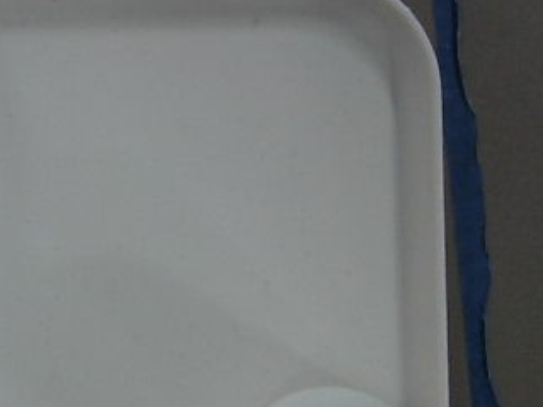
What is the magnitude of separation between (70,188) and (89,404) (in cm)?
6.3

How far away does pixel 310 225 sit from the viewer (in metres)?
0.233

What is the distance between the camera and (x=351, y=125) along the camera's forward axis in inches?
9.21

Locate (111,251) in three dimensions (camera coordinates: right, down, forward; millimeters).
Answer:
(-46, 14, 226)

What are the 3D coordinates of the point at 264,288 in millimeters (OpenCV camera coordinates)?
(-2, 25, 231)

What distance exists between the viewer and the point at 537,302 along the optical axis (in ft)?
0.801

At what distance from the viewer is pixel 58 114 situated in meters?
0.223

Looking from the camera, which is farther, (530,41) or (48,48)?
(530,41)

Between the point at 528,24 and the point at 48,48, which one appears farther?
the point at 528,24

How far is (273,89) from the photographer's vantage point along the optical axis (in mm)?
231

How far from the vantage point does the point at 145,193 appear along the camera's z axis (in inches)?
8.92

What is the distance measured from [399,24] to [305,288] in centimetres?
8.0

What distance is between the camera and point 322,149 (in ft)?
0.764

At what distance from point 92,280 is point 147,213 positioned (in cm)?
2.5

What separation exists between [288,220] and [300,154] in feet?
0.065

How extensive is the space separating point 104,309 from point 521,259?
0.126 meters

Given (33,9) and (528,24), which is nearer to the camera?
(33,9)

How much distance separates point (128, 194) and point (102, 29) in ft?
0.156

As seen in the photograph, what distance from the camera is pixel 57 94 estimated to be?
0.223 metres

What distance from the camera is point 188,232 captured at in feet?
0.749

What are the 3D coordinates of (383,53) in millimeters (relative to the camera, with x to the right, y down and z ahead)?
(32, -43, 233)
